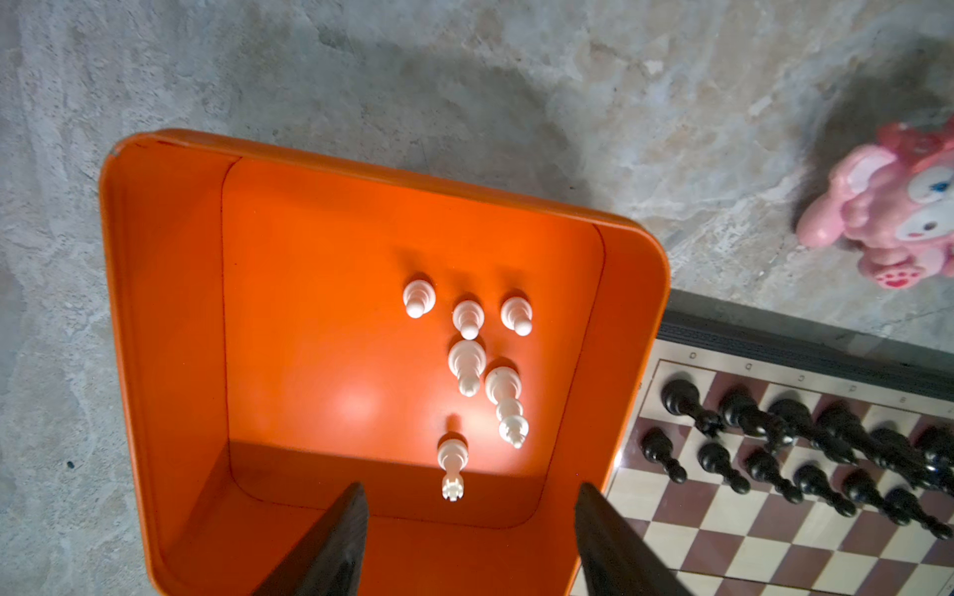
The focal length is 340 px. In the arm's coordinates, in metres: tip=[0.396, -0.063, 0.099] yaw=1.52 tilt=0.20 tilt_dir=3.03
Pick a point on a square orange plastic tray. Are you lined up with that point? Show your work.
Square orange plastic tray: pixel (154, 319)
Spot straight below the gripper: (465, 393)
Offset right in the picture ≈ -0.115 m
Offset up in the picture ≈ 0.037 m
Picture right, in the arm's axes = (cos(yaw), sin(yaw)) = (cos(1.52), sin(1.52)) = (0.051, 0.999)
Picture up, in the arm's axes = (-sin(yaw), cos(yaw)) = (-0.999, 0.051)
Move = offset right × picture right + offset up × picture up = -0.115 × (0.051, 0.999) + 0.037 × (-0.999, 0.051) = (-0.043, -0.113) m
Goal = tip + move = (0.396, -0.063) + (-0.043, -0.113) = (0.353, -0.176) m
Length of the move = √((-0.043)² + (-0.113)²) = 0.121 m
Lined up (within 0.02 m)? 0.121 ≥ 0.02, so no
